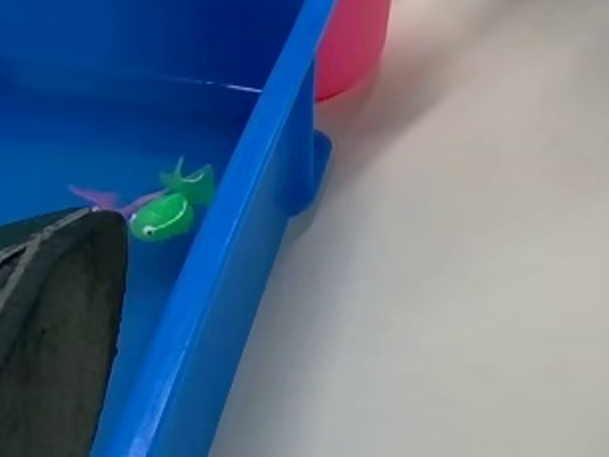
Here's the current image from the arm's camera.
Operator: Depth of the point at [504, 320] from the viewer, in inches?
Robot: 11.2 inches
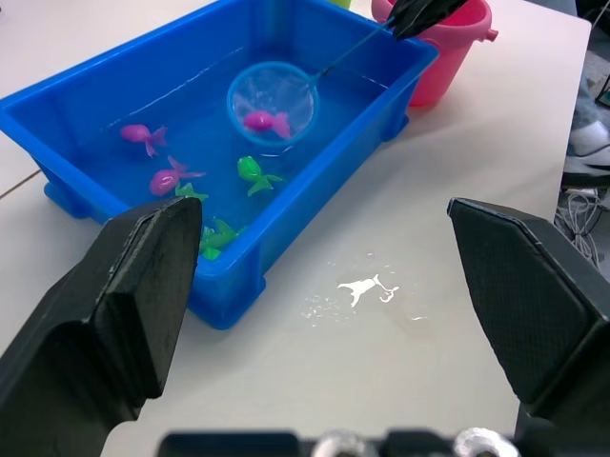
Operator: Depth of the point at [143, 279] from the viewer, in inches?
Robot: 2.4 inches
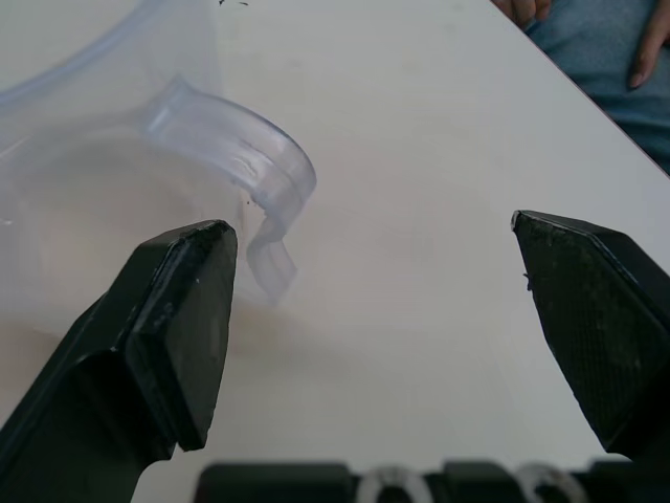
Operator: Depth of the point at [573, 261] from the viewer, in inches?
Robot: 2.9 inches
